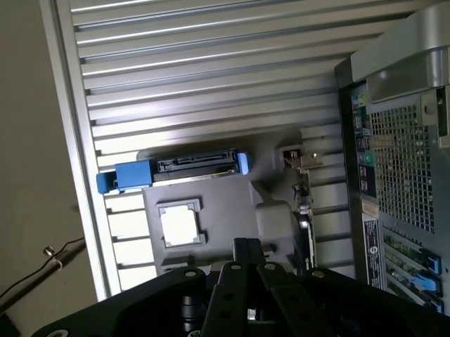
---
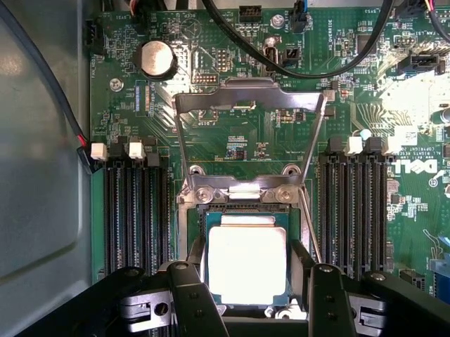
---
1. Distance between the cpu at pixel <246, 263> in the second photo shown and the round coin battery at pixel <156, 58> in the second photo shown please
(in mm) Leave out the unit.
122
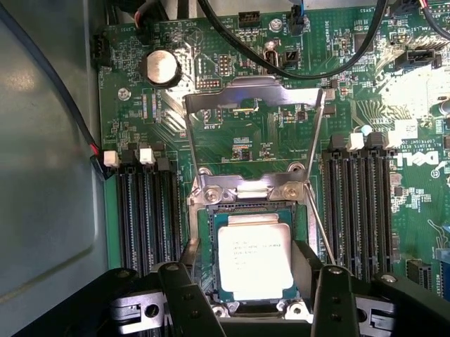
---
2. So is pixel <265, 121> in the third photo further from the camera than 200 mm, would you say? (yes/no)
No.
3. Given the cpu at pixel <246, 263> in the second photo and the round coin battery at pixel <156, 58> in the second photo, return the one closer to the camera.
cpu
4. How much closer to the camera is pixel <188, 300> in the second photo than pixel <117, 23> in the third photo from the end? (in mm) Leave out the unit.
267
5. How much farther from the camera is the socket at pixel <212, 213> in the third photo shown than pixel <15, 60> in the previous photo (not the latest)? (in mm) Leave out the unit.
58
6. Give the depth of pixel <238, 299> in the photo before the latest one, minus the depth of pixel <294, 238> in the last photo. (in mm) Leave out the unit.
-28
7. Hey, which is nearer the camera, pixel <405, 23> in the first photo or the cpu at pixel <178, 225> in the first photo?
pixel <405, 23> in the first photo
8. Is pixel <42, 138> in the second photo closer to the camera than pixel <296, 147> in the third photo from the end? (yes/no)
Yes.
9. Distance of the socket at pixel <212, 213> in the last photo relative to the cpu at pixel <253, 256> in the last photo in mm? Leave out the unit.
34
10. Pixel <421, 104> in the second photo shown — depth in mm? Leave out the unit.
158
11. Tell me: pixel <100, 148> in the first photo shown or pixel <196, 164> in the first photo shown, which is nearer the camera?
pixel <196, 164> in the first photo shown
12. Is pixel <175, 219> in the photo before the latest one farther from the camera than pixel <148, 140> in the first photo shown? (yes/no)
No.
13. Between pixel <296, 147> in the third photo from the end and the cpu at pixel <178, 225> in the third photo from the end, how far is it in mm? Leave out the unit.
175
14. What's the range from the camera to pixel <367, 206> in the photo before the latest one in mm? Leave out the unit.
158
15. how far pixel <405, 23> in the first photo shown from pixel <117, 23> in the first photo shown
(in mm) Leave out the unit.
318
